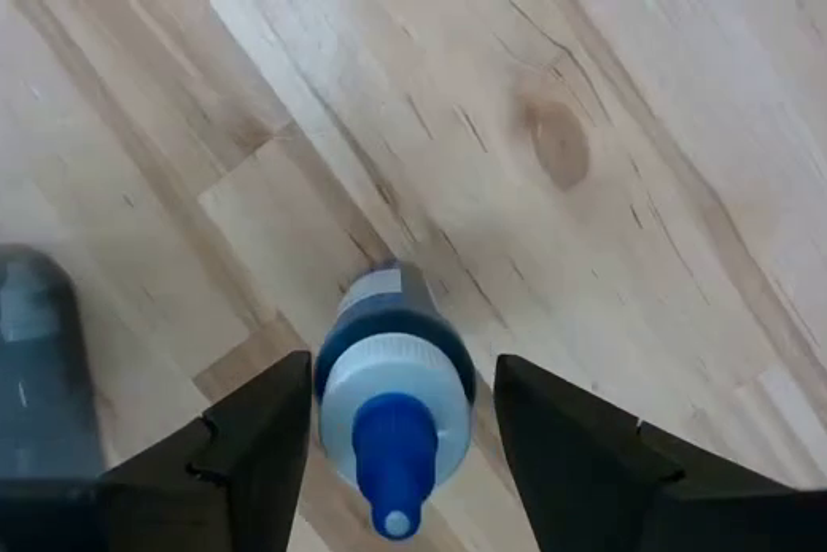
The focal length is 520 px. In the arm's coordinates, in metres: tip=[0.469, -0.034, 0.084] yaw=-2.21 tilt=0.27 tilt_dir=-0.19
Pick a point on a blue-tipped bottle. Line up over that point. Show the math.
Blue-tipped bottle: pixel (396, 379)
Going straight down, the gripper lands at: (414, 381)
Gap right in the image ≈ -0.003 m
Gap up in the image ≈ 0.007 m
Image right, in the arm's axes = (cos(yaw), sin(yaw)) = (cos(-2.21), sin(-2.21)) = (-0.597, -0.803)
Image up, in the arm's axes = (-sin(yaw), cos(yaw)) = (0.803, -0.597)
Move = gap right × image right + gap up × image up = -0.003 × (-0.597, -0.803) + 0.007 × (0.803, -0.597) = (0.007, -0.002) m
Target = tip + move = (0.469, -0.034) + (0.007, -0.002) = (0.476, -0.036) m
Distance to move = √(0.007² + (-0.002)²) = 0.007 m
Already lined up (within 0.02 m)? 0.007 < 0.02, so yes
